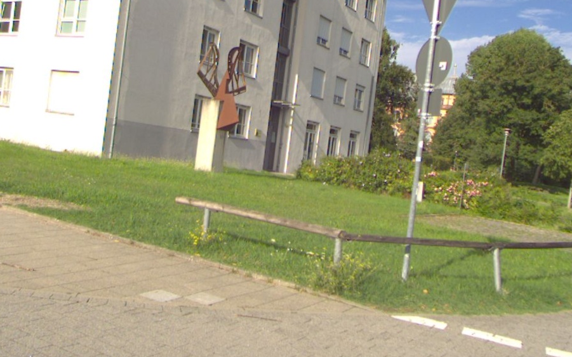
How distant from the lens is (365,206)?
18782 mm

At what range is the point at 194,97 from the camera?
24741 millimetres

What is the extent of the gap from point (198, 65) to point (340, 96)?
13839 millimetres

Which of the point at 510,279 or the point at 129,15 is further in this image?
the point at 129,15

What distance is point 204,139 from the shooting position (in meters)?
21.1

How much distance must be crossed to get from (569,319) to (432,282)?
1504 millimetres

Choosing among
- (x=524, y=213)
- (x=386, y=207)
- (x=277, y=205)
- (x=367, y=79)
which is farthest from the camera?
(x=367, y=79)

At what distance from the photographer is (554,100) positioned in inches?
2663

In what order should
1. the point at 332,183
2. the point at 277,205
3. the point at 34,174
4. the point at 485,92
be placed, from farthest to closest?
the point at 485,92 → the point at 332,183 → the point at 277,205 → the point at 34,174

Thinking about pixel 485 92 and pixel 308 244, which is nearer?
pixel 308 244

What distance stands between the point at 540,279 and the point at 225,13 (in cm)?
1901

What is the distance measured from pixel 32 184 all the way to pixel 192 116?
44.4ft

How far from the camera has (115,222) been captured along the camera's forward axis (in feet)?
29.2

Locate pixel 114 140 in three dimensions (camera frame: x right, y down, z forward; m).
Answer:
(-5.90, -1.26, 21.01)

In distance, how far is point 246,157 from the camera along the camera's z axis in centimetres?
2861

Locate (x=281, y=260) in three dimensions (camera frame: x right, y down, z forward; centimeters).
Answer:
(-7, 93, 751)

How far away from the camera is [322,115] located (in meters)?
34.7

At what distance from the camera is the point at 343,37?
36.2 meters

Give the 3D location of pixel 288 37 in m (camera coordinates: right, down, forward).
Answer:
(0.10, -7.03, 32.15)

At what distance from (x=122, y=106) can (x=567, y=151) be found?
88.7ft

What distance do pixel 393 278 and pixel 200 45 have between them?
18.6 m

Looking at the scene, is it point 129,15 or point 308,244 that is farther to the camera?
point 129,15

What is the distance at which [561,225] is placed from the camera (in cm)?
2257
